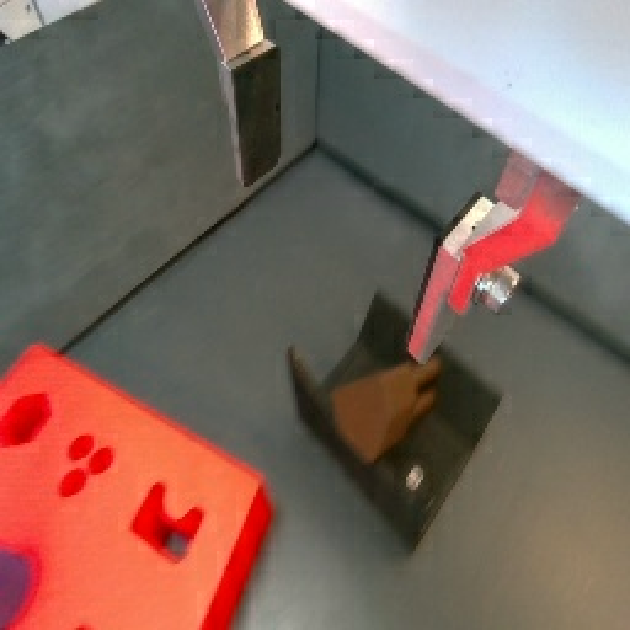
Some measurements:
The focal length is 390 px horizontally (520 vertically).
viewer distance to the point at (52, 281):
37.8 cm
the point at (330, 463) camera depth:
31.0 cm
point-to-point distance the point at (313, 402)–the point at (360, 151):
28.5 cm
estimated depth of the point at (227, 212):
45.8 cm
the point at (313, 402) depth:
27.9 cm
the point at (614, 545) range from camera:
26.4 cm
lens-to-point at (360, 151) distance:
47.4 cm
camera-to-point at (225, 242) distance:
44.6 cm
